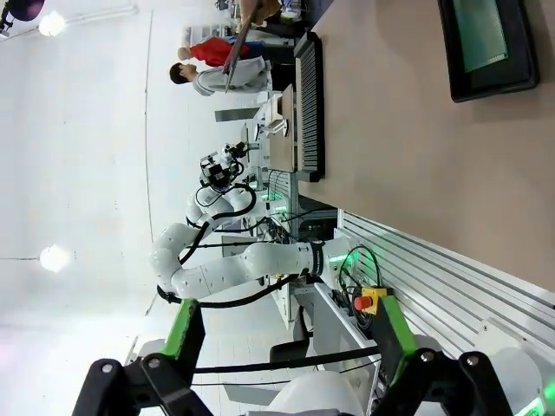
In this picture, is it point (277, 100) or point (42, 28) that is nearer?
point (277, 100)

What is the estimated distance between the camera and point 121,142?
179.87 inches

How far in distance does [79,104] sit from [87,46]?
1049mm

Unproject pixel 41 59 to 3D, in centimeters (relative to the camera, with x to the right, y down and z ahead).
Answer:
(-419.7, -273.9, 385.6)

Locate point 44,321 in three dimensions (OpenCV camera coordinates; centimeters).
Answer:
(-370.0, 168.9, 373.7)

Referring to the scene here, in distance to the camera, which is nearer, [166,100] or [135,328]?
[135,328]

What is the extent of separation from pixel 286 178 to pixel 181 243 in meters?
1.301

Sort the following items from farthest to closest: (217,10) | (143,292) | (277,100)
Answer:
(143,292)
(217,10)
(277,100)

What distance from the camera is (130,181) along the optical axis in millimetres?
4737

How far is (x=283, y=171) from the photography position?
2.387 metres

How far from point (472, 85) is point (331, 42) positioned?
0.575 metres

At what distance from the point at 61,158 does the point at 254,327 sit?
13.799ft

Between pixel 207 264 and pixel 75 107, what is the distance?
4889mm

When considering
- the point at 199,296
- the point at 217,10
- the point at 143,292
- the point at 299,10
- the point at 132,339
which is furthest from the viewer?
the point at 143,292

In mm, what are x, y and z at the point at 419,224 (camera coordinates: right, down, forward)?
(230, 16, 476)

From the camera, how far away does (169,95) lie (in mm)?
4609

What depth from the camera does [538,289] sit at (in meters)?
0.337

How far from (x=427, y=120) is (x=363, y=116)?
9.36 inches

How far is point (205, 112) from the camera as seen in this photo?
4.805m

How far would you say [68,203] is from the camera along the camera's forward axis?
4.487 metres

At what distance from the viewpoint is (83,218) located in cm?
461.4

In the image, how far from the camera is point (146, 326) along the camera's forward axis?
4.153m
